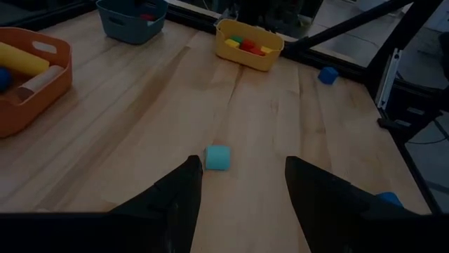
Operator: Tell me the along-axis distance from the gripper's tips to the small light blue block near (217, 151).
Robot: 0.168m.
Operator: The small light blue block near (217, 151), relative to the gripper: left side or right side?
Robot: Left.
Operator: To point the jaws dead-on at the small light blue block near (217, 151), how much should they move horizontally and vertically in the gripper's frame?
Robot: 0.021m to the left / 0.071m down.
